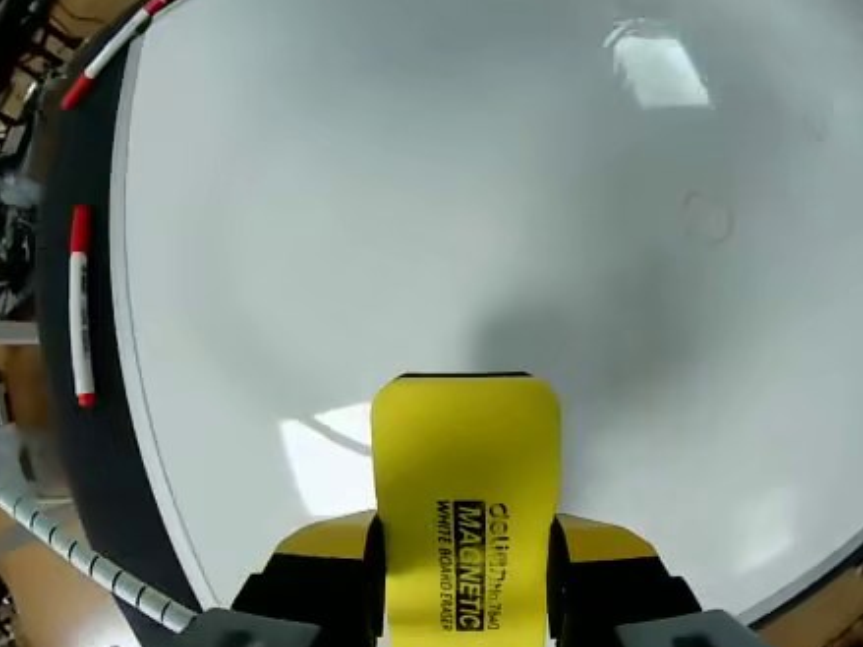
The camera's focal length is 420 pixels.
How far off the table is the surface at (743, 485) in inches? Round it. 0
